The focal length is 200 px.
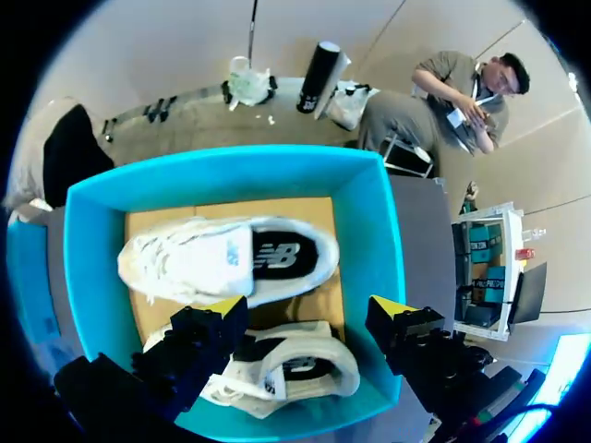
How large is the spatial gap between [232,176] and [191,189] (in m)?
0.060

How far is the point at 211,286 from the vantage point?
155 millimetres

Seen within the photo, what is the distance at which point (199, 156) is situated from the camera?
0.442 ft

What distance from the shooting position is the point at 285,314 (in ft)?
0.857

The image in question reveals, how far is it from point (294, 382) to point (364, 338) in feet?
0.369

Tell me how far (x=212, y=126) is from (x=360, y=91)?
1268 mm

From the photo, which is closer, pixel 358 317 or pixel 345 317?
pixel 358 317

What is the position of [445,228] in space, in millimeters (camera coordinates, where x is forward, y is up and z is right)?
(378, -3, 323)

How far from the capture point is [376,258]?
19.7 cm

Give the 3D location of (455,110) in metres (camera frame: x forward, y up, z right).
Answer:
(0.615, 0.571, 0.719)

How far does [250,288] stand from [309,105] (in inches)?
52.28

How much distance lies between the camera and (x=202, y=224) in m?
0.167

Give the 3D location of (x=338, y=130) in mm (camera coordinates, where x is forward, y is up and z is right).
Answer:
(1277, 698, 214)

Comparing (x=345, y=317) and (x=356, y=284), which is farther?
(x=345, y=317)

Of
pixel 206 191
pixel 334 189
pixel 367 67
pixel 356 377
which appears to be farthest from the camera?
pixel 367 67

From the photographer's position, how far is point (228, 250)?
0.535 ft

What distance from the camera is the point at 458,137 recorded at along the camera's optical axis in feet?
2.292

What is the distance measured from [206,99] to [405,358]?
1623mm

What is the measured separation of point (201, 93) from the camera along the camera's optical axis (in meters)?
1.052

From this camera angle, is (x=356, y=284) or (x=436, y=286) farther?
(x=436, y=286)

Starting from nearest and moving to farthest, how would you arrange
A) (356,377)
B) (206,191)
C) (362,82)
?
(356,377)
(206,191)
(362,82)

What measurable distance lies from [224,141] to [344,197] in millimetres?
1107

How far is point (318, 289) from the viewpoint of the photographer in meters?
0.277
